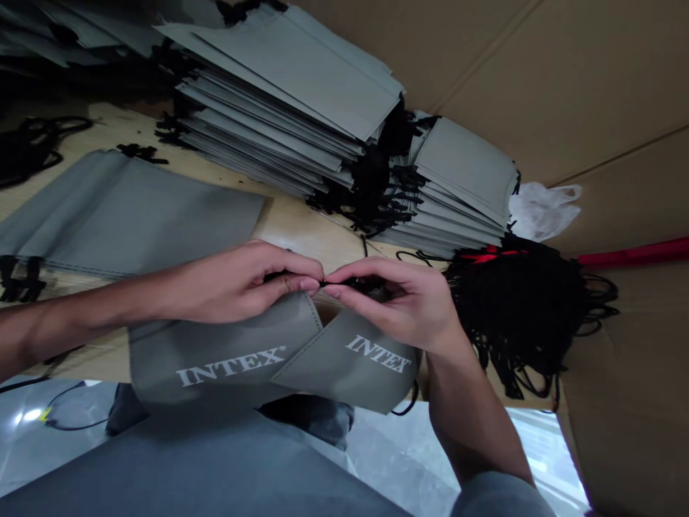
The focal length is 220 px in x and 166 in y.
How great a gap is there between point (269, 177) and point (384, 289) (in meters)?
0.233

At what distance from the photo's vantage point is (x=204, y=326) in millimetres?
194

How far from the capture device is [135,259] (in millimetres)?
212

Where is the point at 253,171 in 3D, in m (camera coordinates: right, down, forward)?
(-0.116, -0.147, 0.281)

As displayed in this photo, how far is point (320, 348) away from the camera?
0.693 ft

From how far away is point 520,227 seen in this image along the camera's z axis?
0.505 meters

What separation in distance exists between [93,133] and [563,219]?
77.4 cm

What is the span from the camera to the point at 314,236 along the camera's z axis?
1.058 feet

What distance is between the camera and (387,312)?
0.608 feet

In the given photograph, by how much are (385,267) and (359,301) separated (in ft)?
0.146

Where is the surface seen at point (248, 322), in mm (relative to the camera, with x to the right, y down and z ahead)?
(-87, 78, 197)

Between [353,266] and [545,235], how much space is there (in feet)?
1.698

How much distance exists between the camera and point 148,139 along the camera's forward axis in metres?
0.274

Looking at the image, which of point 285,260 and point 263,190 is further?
point 263,190

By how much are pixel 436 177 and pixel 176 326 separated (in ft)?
1.253

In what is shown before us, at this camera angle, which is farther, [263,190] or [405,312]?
[263,190]

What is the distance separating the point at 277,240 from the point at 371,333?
189mm

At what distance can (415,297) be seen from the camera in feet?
0.587

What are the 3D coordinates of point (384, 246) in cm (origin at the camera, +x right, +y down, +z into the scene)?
(6.3, -2.6, 36.6)

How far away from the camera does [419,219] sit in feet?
1.013
